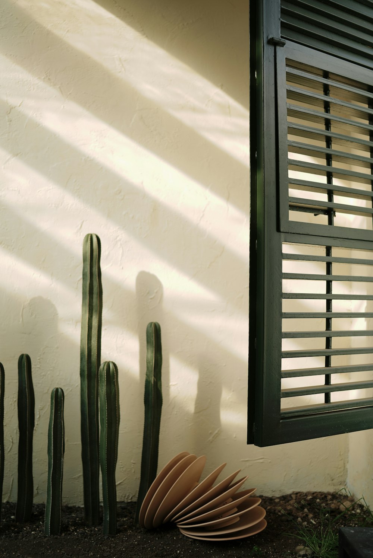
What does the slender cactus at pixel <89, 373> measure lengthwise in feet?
3.7

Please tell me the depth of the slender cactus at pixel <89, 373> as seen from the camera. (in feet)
6.9

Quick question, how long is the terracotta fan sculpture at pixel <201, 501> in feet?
1.5

